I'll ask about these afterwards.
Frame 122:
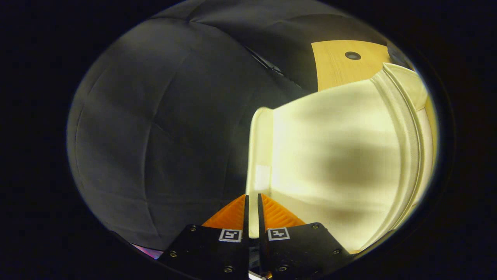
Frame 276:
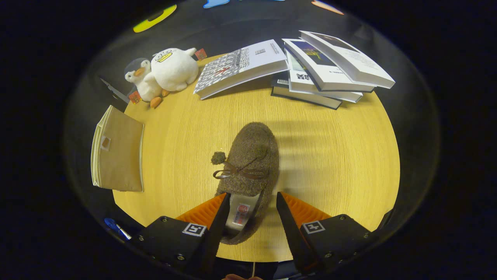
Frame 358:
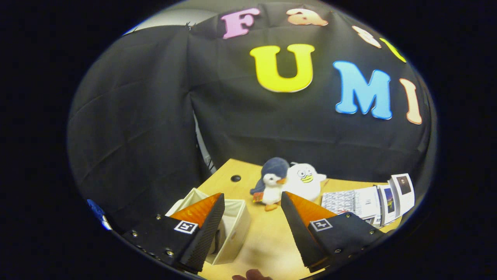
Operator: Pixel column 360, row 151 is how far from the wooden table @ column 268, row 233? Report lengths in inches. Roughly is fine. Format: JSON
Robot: {"result_in": 25}
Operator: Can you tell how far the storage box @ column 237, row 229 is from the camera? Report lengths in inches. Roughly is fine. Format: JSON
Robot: {"result_in": 11}
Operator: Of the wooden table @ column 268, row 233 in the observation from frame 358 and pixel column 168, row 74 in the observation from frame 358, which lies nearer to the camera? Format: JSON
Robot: {"result": "wooden table @ column 268, row 233 in the observation from frame 358"}
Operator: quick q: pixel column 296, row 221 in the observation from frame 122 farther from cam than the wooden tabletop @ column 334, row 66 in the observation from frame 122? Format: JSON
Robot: {"result": false}
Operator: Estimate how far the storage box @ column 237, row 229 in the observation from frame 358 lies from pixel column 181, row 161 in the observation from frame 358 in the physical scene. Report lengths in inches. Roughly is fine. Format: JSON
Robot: {"result_in": 29}
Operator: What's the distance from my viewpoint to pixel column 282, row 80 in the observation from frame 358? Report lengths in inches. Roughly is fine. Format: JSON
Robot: {"result_in": 22}
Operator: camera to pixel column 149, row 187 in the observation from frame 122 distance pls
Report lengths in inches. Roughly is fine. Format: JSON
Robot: {"result_in": 12}
